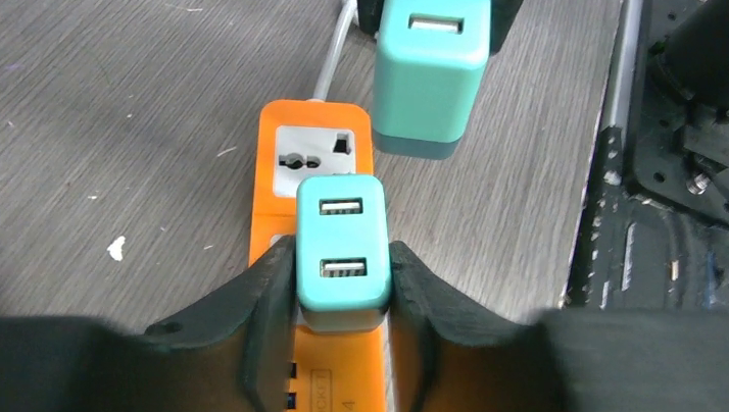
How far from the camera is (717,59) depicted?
24.5 cm

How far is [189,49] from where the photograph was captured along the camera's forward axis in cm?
23.2

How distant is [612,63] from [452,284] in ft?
0.665

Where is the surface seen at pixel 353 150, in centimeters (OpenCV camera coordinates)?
(-0.5, -2.4, 18.8)

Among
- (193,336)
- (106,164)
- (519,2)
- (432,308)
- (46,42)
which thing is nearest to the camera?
(193,336)

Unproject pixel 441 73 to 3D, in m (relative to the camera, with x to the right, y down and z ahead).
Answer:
(0.018, -0.030, 0.101)

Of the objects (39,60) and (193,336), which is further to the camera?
(39,60)

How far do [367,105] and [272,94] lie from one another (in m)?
0.051

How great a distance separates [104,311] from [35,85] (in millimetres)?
121

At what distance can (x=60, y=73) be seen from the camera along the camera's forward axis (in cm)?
21.0

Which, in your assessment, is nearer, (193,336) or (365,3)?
(193,336)

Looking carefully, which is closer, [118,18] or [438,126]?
[438,126]

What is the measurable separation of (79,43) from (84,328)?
244mm

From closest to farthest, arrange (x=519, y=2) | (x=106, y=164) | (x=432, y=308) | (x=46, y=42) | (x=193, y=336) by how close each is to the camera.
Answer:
(x=193, y=336)
(x=432, y=308)
(x=519, y=2)
(x=106, y=164)
(x=46, y=42)

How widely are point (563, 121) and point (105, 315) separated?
0.254 meters

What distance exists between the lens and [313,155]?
0.603 ft

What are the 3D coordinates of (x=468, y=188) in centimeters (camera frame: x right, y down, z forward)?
(5.3, -0.9, 22.8)

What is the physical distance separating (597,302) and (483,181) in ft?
0.260

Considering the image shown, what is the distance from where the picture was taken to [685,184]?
0.805 feet

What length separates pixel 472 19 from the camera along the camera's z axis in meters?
0.102

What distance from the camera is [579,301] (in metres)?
0.215

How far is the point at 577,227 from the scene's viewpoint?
0.761 feet

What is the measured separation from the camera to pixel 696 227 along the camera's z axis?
242 millimetres
